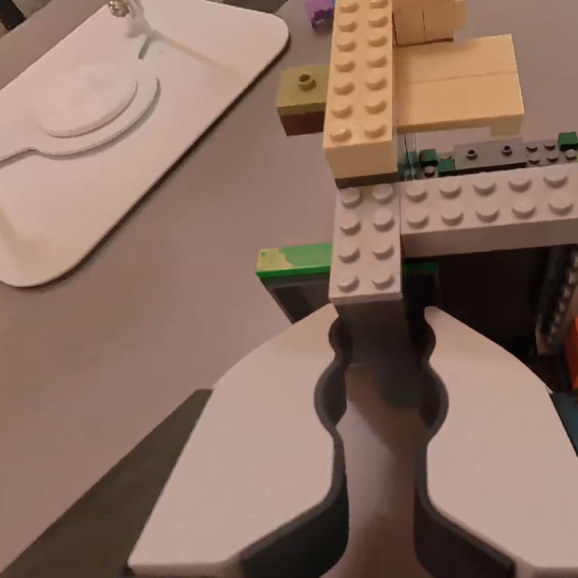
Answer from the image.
What's the distance from my viewpoint to the spot at pixel x=546, y=152?
A. 129 centimetres
B. 62 centimetres
C. 30 centimetres
D. 14 centimetres
Answer: D.
What's the distance from my viewpoint to the spot at pixel x=64, y=326?
A. 25 centimetres
B. 14 centimetres
Answer: A.
What's the distance from my viewpoint to the spot at pixel x=7, y=508?
A. 10 centimetres
B. 5 centimetres
C. 20 centimetres
D. 43 centimetres
Answer: C.
What's the distance from my viewpoint to the spot at pixel x=304, y=240?
A. 23 centimetres
B. 11 centimetres
Answer: A.
What's the distance from my viewpoint to the spot at pixel x=208, y=412?
A. 17 centimetres
B. 9 centimetres
Answer: B.
What's the distance from my viewpoint to the spot at pixel x=119, y=199?
A. 9 centimetres
B. 19 centimetres
C. 28 centimetres
D. 13 centimetres
Answer: C.
What distance is the spot at pixel x=516, y=95 from the camera at?
A. 6 centimetres
B. 12 centimetres
C. 21 centimetres
Answer: B.
